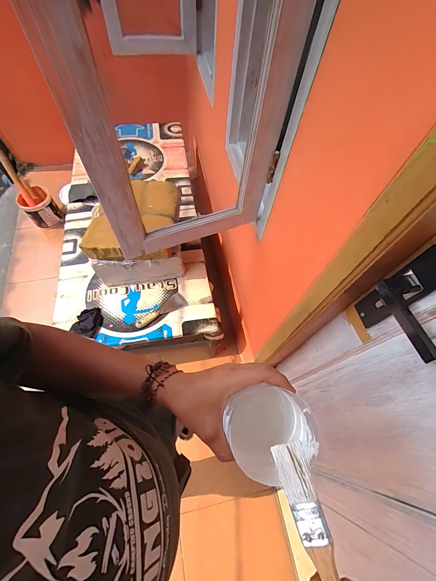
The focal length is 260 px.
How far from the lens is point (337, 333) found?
1.986 feet

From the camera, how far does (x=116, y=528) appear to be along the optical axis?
0.227 meters

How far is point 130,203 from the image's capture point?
547 millimetres

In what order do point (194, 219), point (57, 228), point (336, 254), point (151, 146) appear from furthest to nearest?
point (57, 228), point (151, 146), point (194, 219), point (336, 254)

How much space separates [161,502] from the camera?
28.8cm

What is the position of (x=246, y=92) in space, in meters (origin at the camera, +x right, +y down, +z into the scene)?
(0.096, -0.661, 0.861)

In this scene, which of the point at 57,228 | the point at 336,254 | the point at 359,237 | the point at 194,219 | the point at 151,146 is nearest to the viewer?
the point at 359,237

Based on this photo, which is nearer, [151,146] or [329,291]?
[329,291]

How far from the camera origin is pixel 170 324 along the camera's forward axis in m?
0.957

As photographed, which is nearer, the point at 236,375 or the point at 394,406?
the point at 236,375

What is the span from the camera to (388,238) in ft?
1.102

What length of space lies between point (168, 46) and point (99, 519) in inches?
70.96

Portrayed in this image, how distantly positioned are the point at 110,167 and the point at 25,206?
4.953 feet

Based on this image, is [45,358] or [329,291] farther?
[329,291]

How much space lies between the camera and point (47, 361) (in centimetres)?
31.5

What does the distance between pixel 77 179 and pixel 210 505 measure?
5.281 feet

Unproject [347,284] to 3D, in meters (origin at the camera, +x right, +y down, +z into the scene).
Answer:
(0.218, -0.010, 0.435)

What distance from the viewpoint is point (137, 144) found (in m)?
1.446

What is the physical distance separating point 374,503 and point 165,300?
0.819 meters

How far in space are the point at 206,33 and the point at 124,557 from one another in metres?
1.979

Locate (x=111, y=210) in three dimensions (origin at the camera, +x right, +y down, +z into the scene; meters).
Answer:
(-0.224, -0.169, 0.546)

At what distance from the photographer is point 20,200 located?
62.47 inches

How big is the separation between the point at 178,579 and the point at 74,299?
1.055 m
